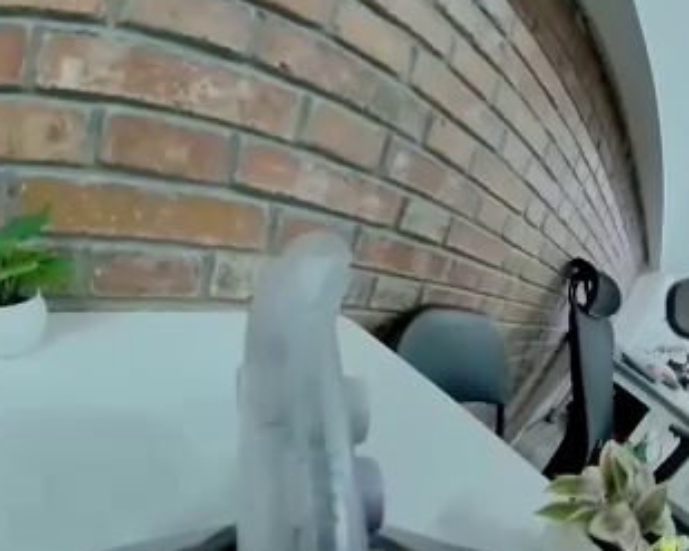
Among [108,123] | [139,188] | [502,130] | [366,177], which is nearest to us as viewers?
[108,123]

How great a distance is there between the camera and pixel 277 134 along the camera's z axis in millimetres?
323

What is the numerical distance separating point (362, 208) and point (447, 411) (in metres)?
0.251

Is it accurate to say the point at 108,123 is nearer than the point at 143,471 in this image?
No

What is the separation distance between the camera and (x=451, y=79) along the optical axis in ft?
1.431

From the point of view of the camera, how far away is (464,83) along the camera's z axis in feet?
1.489

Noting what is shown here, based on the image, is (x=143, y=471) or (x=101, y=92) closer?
(x=143, y=471)

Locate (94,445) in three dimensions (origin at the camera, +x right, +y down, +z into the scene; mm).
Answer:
(-137, 87, 136)

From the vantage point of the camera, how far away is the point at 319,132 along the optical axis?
1.151 feet

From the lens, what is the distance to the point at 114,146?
9.31 inches

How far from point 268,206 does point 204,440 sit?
240 millimetres

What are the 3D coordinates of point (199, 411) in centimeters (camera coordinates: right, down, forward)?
(-9.6, 8.7, 19.5)

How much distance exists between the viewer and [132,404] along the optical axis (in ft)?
0.578

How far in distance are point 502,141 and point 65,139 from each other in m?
0.586

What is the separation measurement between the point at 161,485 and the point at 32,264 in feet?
0.529

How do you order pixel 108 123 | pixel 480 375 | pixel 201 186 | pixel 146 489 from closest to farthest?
pixel 146 489
pixel 108 123
pixel 201 186
pixel 480 375

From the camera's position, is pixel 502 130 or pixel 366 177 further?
pixel 502 130

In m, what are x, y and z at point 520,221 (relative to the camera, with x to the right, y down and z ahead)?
(0.359, -0.120, 0.687)

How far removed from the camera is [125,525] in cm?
10.4

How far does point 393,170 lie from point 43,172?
0.366 m

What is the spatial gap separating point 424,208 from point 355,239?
0.411 ft

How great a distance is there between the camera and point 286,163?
34.0 centimetres

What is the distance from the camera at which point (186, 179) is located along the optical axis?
0.928ft
